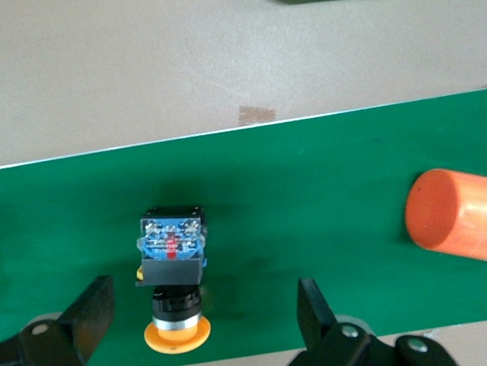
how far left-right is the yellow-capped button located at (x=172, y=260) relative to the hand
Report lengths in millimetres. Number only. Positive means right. -16
